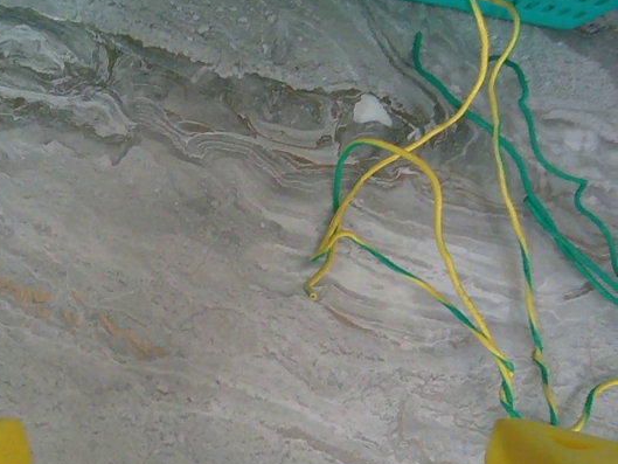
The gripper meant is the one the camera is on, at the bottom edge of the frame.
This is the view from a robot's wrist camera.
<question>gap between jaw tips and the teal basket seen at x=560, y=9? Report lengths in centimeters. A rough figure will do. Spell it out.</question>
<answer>Thirty centimetres.</answer>
